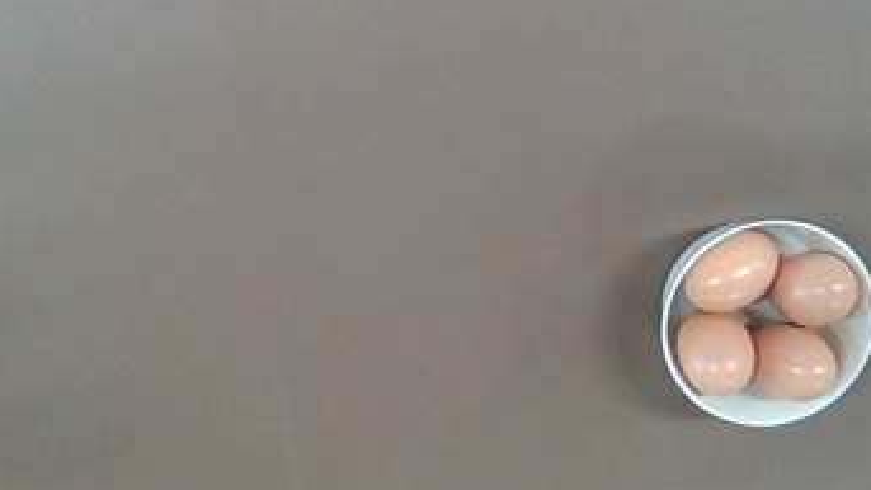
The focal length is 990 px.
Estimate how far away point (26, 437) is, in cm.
59.7
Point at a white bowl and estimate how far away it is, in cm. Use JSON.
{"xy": [796, 237], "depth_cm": 55.0}
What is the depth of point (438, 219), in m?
0.566
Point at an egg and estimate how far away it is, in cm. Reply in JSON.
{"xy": [735, 270], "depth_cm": 53.0}
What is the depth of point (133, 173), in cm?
56.2
